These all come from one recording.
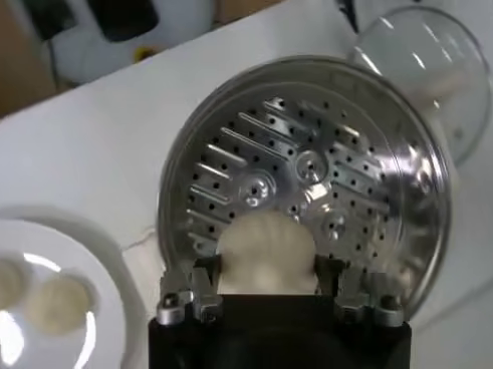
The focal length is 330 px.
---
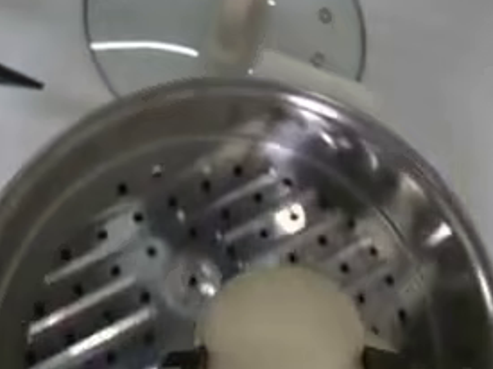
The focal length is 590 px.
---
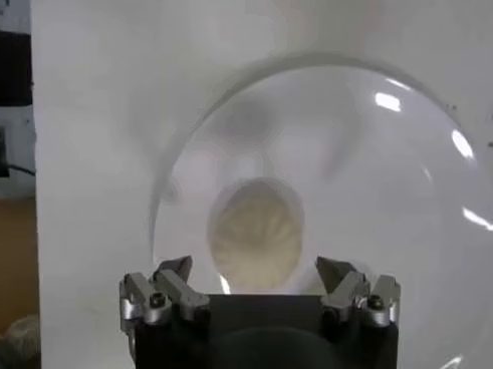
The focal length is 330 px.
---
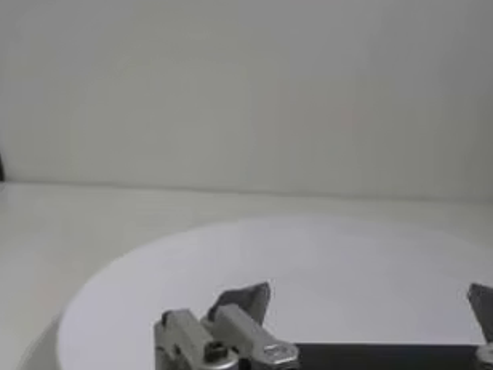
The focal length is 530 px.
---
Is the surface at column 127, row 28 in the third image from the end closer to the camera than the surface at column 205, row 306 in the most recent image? no
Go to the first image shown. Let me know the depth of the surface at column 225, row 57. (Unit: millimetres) 495 mm
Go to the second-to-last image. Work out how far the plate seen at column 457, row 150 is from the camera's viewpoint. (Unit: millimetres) 295 mm
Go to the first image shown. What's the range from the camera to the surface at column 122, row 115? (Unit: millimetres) 472 mm
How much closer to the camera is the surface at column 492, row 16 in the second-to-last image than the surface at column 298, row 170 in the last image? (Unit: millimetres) 323 mm
